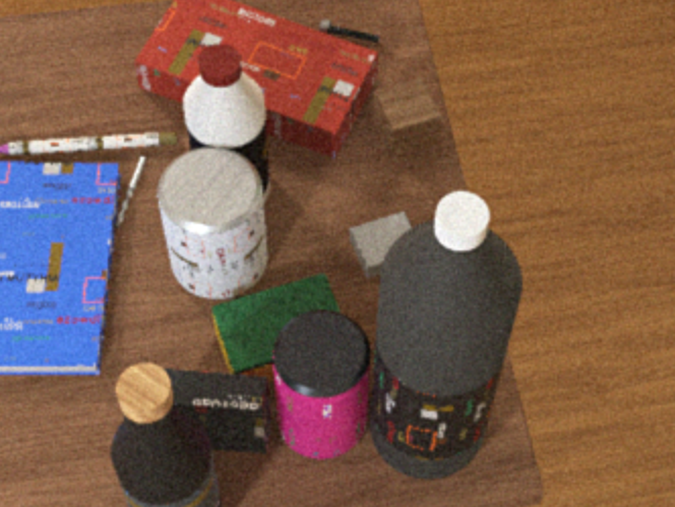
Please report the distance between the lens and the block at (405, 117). 113.0 cm
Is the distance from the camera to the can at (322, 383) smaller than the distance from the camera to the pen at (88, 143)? yes
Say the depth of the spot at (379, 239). 109.9 cm
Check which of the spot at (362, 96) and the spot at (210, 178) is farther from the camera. the spot at (362, 96)
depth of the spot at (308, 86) 114.9 cm
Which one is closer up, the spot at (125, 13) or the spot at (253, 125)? the spot at (253, 125)
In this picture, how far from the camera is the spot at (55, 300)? 107.5 cm
